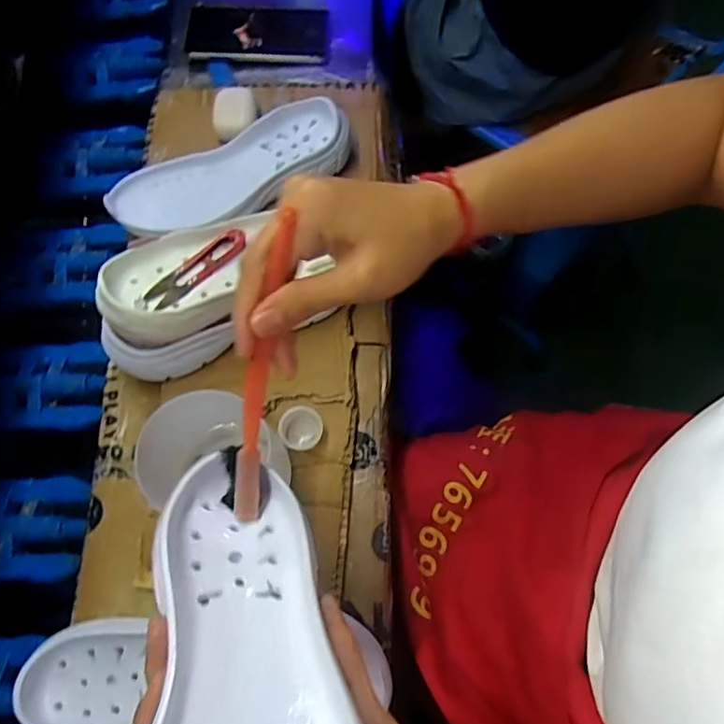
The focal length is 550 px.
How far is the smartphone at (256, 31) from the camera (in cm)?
61.8
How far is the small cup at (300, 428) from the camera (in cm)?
45.6
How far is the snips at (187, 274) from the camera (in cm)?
45.1
